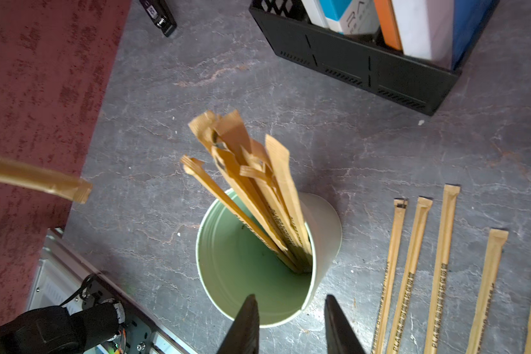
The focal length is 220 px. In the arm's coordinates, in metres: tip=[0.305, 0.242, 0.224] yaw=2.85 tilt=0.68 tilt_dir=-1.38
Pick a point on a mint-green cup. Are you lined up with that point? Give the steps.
Mint-green cup: pixel (240, 268)
Spot straight below the gripper: (349, 248)
Gap right in the picture ≈ -0.098 m
Gap up in the picture ≈ -0.012 m
Picture right, in the arm's axes = (cos(yaw), sin(yaw)) = (cos(2.85), sin(2.85)) = (-0.958, 0.287)
Picture up, in the arm's axes = (-sin(yaw), cos(yaw)) = (-0.287, -0.958)
Move = gap right * picture right + gap up * picture up = -0.098 * (-0.958, 0.287) + (-0.012) * (-0.287, -0.958) = (0.097, -0.017) m
Target = tip + move = (0.305, 0.242) + (0.097, -0.017) = (0.402, 0.225) m
Distance to move = sqrt(0.097^2 + (-0.017)^2) = 0.098 m
Lined up (within 0.02 m)? 0.098 >= 0.02, so no
